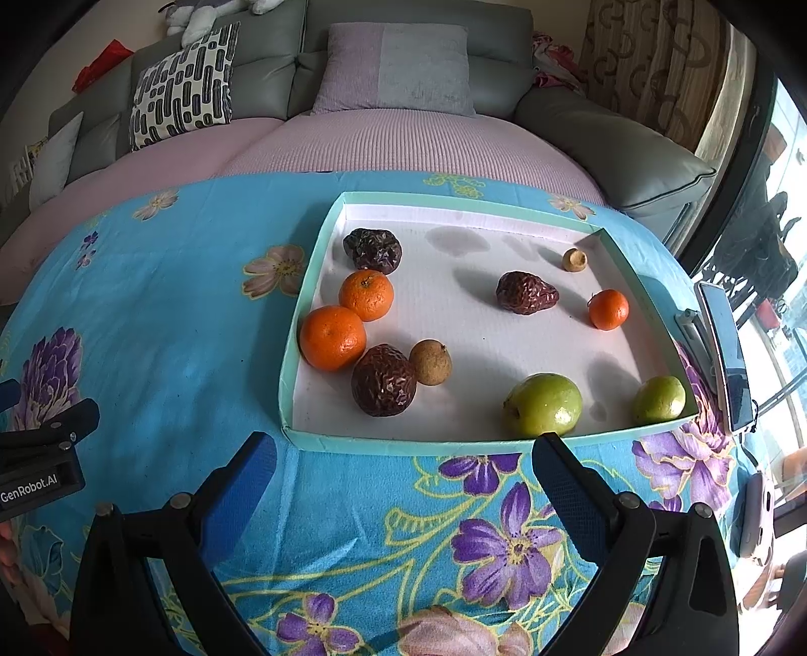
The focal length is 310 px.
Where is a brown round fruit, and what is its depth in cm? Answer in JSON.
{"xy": [429, 358], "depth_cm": 17.3}
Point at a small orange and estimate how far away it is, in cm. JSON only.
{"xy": [332, 333], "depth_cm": 16.8}
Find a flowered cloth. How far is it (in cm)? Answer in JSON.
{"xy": [357, 554], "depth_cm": 13.0}
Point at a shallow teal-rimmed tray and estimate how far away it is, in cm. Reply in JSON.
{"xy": [458, 244], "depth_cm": 27.4}
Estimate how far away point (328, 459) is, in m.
0.160
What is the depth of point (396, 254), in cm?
22.2
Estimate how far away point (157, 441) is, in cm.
14.9
